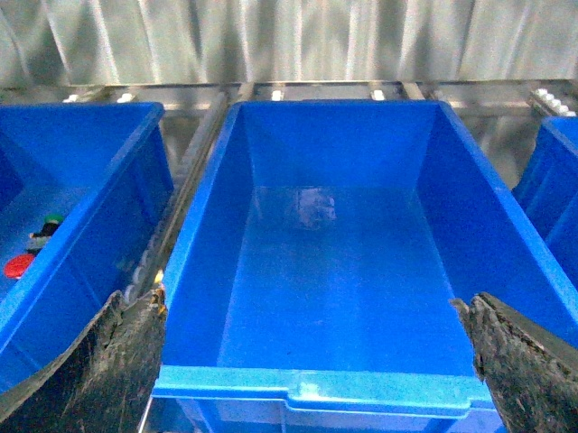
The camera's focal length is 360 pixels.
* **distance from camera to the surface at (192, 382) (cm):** 24.7
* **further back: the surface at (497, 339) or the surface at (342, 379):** surface at (342, 379)
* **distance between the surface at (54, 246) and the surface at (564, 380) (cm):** 41.7
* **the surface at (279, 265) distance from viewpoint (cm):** 57.5
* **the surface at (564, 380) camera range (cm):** 6.9
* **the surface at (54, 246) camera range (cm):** 36.6
